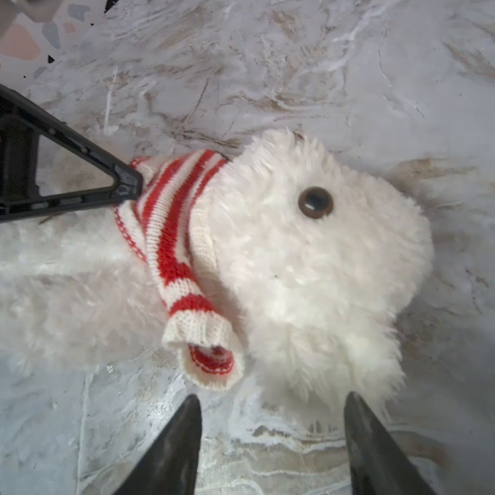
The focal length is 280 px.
Seen in the photo, is the striped sweater at (152, 218) positioned left or right of the dark eye?
Answer: left
Is the dark eye narrow enough to fit in a gripper that opens to 3cm? True or false?
Answer: true
